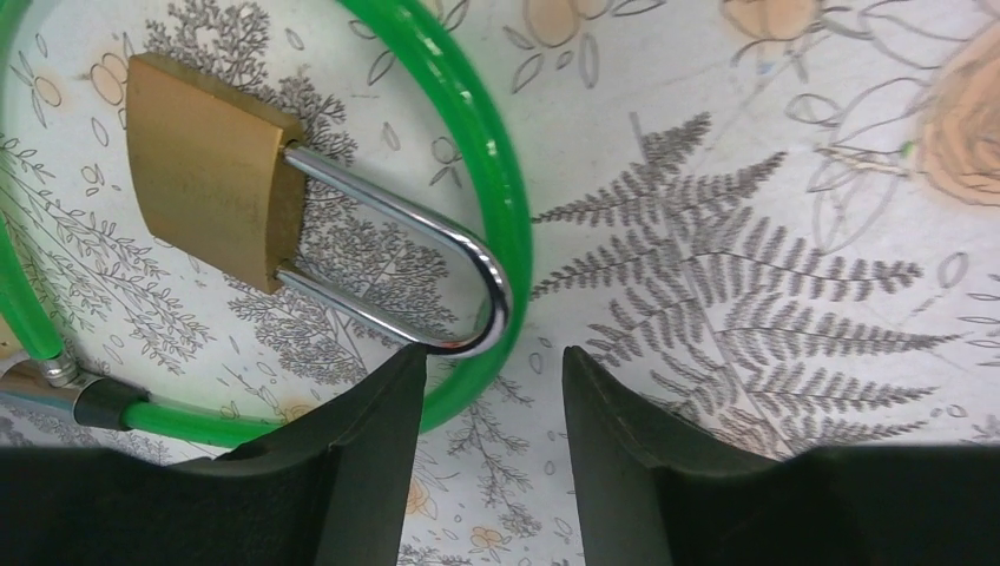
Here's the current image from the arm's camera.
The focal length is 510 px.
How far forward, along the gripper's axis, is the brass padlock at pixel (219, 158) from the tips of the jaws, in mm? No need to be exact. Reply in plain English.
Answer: The fingertips would draw level with the brass padlock at pixel (219, 158) after a forward move of 28 mm.
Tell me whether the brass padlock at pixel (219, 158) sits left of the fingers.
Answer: yes
